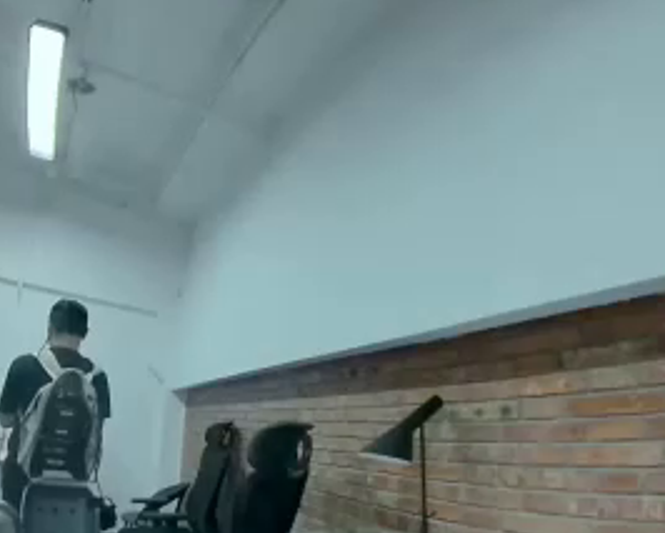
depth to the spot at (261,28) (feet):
6.6
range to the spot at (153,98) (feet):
8.2
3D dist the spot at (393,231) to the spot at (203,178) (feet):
8.0
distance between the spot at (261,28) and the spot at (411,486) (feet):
7.7
